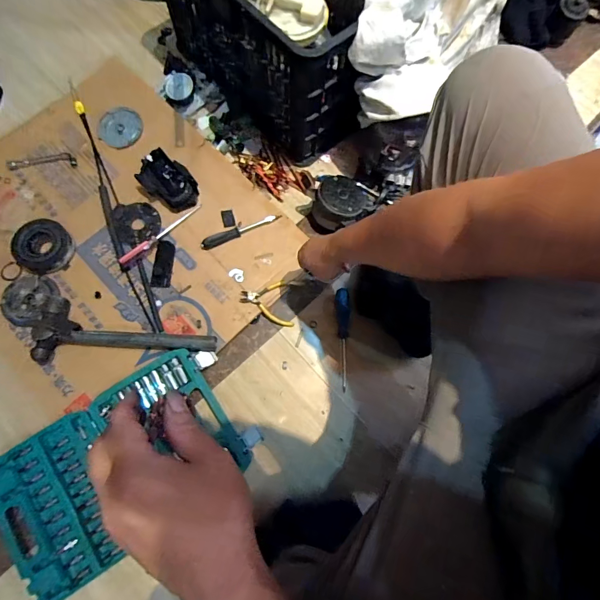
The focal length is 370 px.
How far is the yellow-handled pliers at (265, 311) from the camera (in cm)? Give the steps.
Edges: (241, 291), (293, 325)
Actual size parallel to the image plane ≈ 12.3 cm
Size in the image = sqrt((293 - 241)^2 + (325 - 291)^2) = 62 px
Depth = focal length * actual size / size in the image = 370 * 12.3 / 62 = 73.4 cm
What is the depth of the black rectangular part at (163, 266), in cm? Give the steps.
Edges: (166, 240), (159, 288)
Actual size parallel to the image plane ≈ 9.7 cm
Size in the image = sqrt((166 - 159)^2 + (288 - 240)^2) = 49 px
Depth = focal length * actual size / size in the image = 370 * 9.7 / 49 = 73.2 cm
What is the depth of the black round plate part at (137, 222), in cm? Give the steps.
Edges: (113, 222), (161, 222)
Actual size parallel to the image plane ≈ 10.0 cm
Size in the image = 161 - 113 = 48 px
Depth = focal length * actual size / size in the image = 370 * 10.0 / 48 = 77.1 cm
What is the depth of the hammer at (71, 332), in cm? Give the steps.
Edges: (30, 352), (217, 338)
Actual size parallel to the image plane ≈ 35.2 cm
Size in the image = sqrt((217 - 30)^2 + (352 - 338)^2) = 188 px
Depth = focal length * actual size / size in the image = 370 * 35.2 / 188 = 69.3 cm
